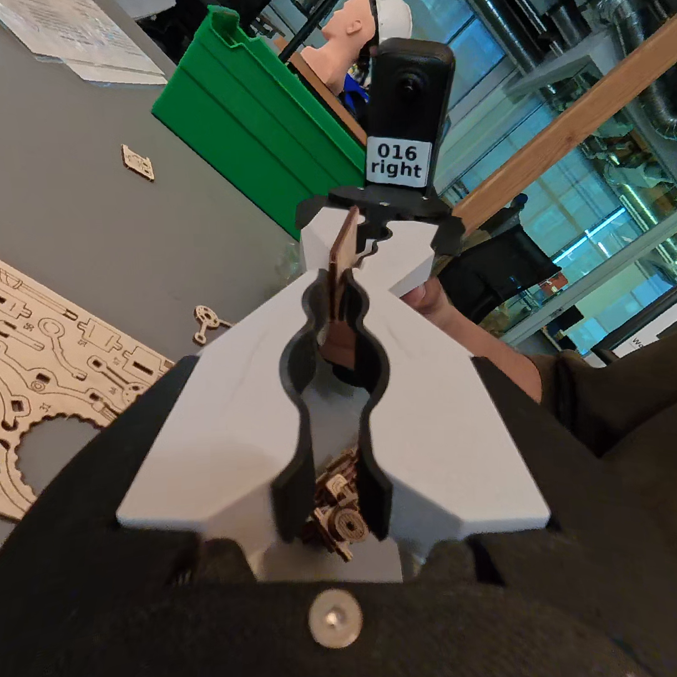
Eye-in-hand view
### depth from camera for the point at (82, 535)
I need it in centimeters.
6.4 centimeters.

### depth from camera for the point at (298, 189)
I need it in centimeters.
43.8 centimeters.

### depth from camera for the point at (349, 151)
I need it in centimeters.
60.5 centimeters.

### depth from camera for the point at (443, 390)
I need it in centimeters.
8.7 centimeters.

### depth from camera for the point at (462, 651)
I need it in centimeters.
5.0 centimeters.

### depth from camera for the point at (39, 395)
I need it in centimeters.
15.4 centimeters.

